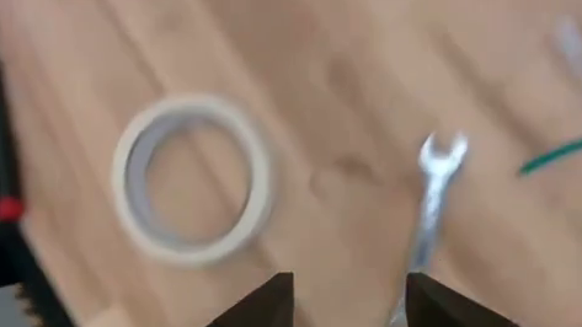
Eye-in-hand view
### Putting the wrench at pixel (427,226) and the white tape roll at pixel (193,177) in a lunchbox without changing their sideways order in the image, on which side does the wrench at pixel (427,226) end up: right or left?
right

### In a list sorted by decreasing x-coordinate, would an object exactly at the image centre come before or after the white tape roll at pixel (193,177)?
before

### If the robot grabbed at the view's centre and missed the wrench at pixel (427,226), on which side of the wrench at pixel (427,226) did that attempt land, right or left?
left

